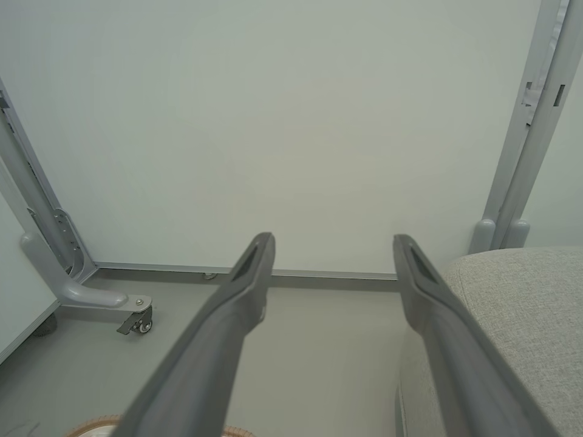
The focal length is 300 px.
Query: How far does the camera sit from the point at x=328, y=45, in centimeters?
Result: 47.0
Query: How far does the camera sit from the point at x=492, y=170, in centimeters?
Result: 52.1
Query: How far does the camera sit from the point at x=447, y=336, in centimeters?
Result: 6.6
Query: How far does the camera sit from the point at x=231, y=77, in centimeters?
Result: 52.2
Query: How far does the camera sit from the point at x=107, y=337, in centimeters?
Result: 70.5
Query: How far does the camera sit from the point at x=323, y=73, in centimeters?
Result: 49.3
